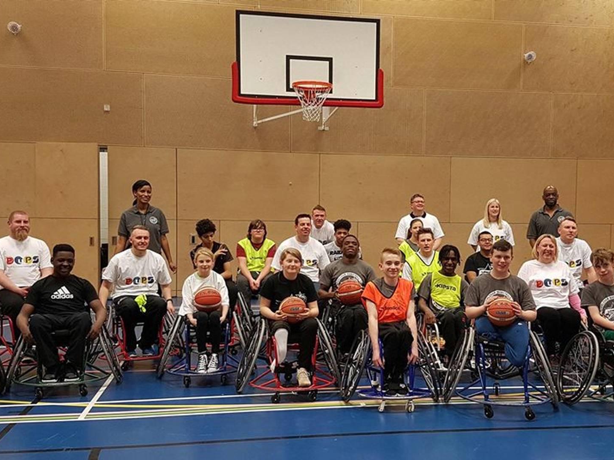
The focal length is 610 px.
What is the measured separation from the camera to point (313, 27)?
8053mm

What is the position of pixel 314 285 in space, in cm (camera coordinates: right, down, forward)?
(6, 48, 529)

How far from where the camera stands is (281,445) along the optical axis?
3.55 metres

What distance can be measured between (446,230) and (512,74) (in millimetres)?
2781

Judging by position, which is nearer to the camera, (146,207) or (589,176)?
(146,207)

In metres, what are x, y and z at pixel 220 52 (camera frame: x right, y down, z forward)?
(-1.33, -2.73, 9.36)

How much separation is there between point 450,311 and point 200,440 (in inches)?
95.4

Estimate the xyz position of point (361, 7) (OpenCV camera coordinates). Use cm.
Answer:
(86, -351, 972)

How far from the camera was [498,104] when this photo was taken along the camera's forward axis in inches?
399

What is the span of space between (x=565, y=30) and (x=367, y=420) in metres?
8.72

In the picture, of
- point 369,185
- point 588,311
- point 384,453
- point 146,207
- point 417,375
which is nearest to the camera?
point 384,453

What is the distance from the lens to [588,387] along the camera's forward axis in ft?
13.8

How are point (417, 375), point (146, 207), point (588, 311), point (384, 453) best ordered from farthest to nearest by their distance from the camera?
point (146, 207) > point (417, 375) > point (588, 311) > point (384, 453)

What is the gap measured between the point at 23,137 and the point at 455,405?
738cm

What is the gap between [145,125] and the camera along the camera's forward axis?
30.3ft

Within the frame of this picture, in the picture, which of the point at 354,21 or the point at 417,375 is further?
the point at 354,21

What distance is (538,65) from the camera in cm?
1024

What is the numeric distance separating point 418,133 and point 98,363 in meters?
6.38

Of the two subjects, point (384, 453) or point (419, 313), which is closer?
point (384, 453)

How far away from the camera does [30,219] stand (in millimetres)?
8951

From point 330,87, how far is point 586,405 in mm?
5058

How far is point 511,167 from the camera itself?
10208 mm

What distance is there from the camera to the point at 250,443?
3585 mm
